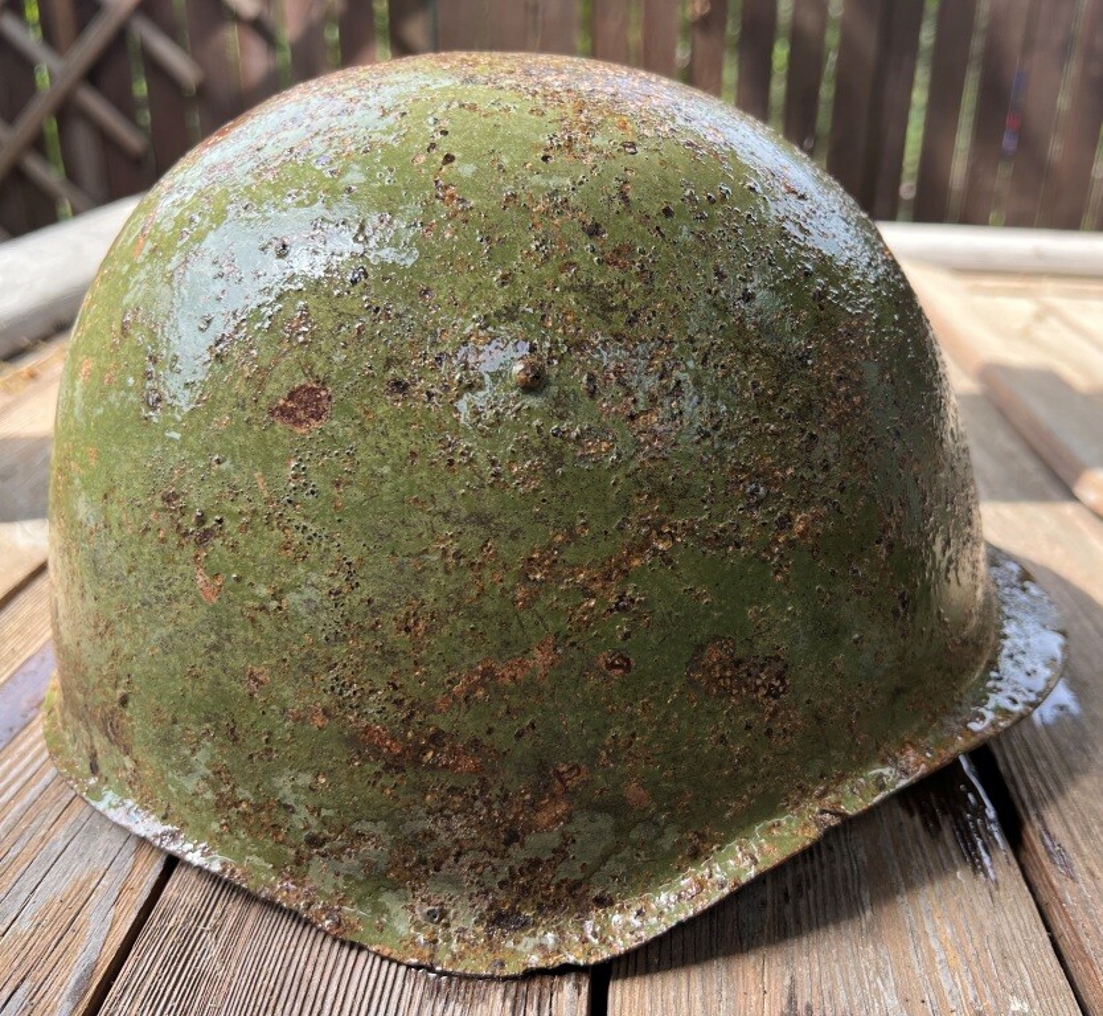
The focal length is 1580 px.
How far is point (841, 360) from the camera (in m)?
0.433
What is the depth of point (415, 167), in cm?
42.0
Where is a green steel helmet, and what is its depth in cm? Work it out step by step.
Location: (515, 515)
Edges: (54, 451), (1046, 602)
Size in the image = √((1046 - 54)² + (602 - 451)²) = 1003 px
Real size ≈ 27.0 cm
Depth = focal length · real size / size in the image = 1580 · 27.0 / 1003 = 42.5 cm
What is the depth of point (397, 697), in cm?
41.5
